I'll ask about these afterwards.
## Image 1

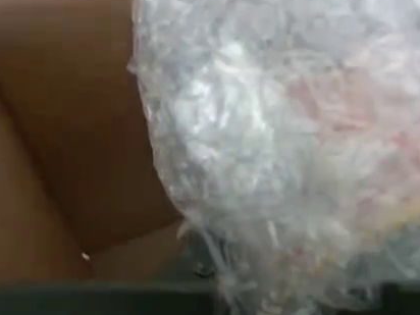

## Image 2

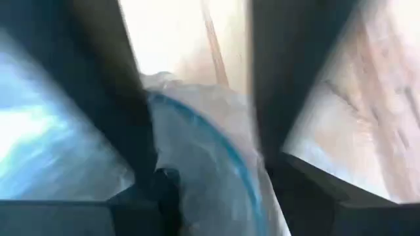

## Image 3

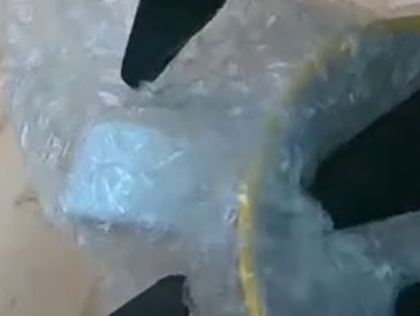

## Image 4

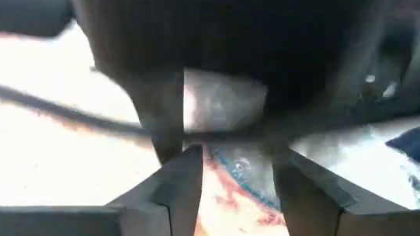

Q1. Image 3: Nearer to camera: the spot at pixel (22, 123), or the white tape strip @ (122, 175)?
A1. The white tape strip @ (122, 175).

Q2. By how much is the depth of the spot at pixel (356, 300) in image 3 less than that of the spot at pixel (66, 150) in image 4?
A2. 8.9 cm.

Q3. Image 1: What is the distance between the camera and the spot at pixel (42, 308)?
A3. 3.5 cm.

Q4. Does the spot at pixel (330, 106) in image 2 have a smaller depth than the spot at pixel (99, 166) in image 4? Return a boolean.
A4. True

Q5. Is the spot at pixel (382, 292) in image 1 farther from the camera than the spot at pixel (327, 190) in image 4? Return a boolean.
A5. False

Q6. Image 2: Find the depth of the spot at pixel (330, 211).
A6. 6.0 cm.

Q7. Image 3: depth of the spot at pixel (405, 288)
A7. 9.4 cm.

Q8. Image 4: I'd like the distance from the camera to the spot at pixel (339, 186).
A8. 6.8 cm.

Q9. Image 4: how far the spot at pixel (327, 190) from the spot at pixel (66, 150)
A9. 19.1 cm.

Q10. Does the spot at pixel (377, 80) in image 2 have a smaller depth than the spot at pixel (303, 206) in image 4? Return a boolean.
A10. False

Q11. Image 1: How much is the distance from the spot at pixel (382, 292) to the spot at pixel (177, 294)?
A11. 2.4 cm.

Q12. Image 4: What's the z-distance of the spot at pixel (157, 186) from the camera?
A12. 6.8 cm.

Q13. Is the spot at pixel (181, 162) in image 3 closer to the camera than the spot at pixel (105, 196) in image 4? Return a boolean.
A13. True

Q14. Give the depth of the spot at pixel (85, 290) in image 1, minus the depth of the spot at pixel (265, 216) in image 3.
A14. -7.0 cm.

